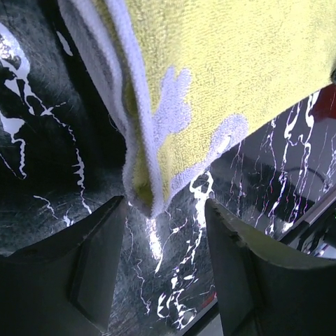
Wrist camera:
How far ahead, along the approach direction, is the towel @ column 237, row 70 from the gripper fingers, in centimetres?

6.4 cm

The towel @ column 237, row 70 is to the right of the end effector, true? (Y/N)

Y

